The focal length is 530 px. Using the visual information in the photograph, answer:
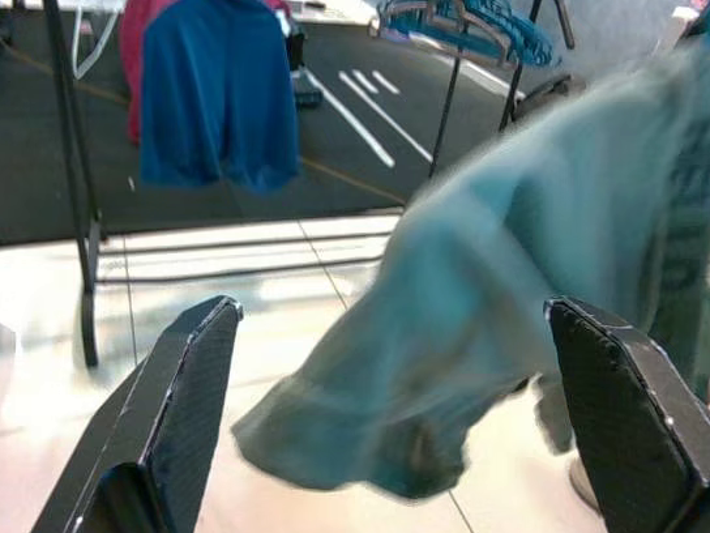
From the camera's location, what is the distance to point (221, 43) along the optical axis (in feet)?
3.208

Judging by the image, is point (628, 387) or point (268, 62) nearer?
point (628, 387)

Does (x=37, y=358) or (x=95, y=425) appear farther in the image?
(x=37, y=358)

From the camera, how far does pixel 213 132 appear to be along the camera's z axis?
3.400 ft

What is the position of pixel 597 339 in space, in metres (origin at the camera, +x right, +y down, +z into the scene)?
(0.041, 0.012, 0.091)

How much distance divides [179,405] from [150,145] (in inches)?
40.99

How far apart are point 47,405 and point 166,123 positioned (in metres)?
0.590

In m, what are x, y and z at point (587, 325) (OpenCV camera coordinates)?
(0.041, 0.010, 0.095)

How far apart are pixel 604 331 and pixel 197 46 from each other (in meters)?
1.003

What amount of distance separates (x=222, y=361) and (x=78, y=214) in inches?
41.59

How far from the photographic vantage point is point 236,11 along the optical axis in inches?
38.16

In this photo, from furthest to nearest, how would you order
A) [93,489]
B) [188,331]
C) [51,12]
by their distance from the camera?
[51,12]
[188,331]
[93,489]

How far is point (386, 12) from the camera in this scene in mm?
1132

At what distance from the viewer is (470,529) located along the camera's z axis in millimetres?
968

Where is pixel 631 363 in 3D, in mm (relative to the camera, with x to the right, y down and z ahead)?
(42, 15, 82)

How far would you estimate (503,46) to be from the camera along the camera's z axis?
104.9 cm

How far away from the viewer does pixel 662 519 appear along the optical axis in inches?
2.84

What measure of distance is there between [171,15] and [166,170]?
0.293 metres

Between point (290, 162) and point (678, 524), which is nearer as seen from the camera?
point (678, 524)

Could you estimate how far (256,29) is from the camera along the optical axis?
99.6 centimetres

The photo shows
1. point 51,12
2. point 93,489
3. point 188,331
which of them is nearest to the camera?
point 93,489

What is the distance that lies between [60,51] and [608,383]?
3.317ft

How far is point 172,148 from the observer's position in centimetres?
101.4
